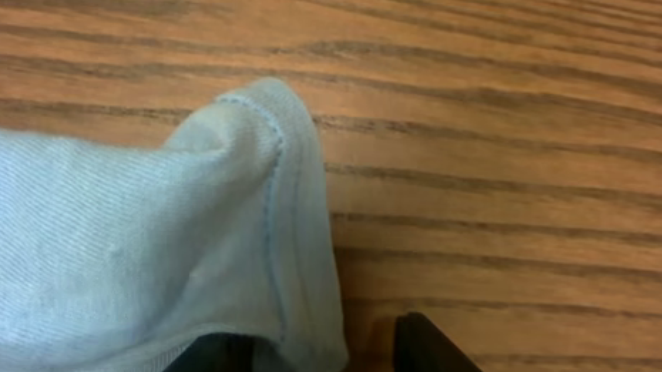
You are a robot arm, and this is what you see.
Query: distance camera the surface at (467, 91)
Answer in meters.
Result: Approximately 0.119 m
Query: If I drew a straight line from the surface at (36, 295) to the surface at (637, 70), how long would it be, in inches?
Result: Approximately 6.1 in
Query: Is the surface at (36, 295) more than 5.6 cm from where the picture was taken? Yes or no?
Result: Yes
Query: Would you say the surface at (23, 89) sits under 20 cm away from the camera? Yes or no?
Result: Yes
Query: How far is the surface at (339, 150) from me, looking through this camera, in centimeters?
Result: Approximately 11.3 cm
